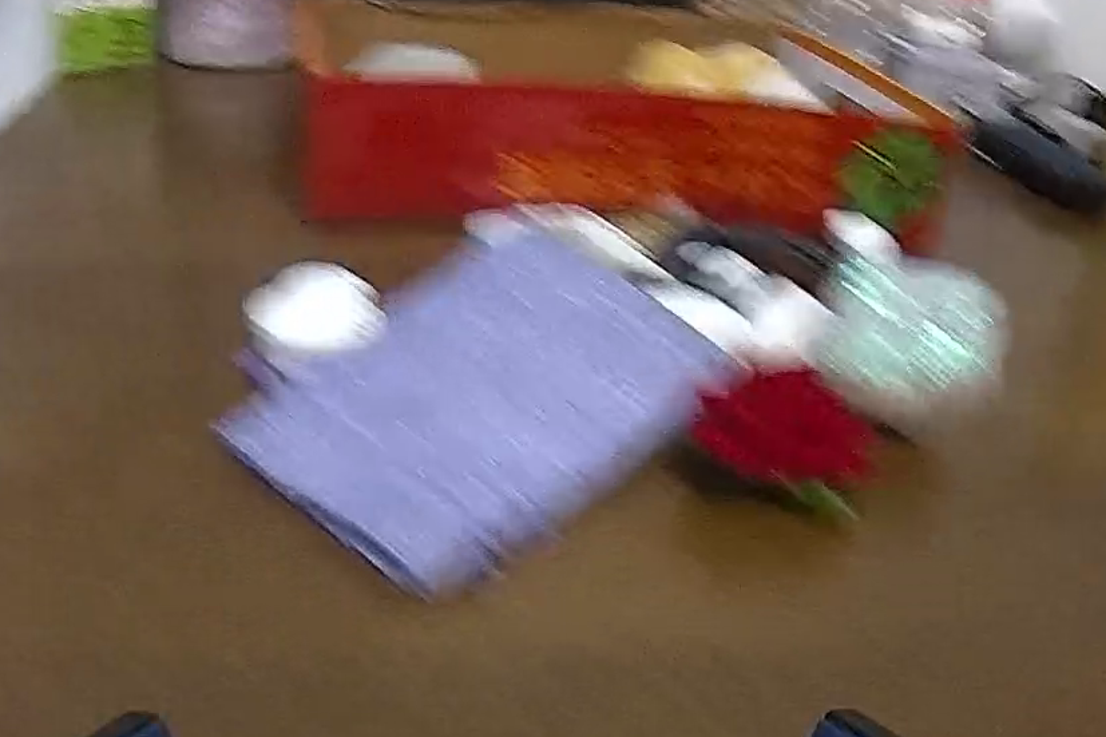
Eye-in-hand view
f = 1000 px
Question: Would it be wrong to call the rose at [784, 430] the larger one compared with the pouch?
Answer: Yes.

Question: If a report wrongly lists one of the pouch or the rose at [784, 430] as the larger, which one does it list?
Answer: The rose.

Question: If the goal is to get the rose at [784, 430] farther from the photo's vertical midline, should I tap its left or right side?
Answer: Left.

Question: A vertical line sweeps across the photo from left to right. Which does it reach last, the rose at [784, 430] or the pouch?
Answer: The rose.

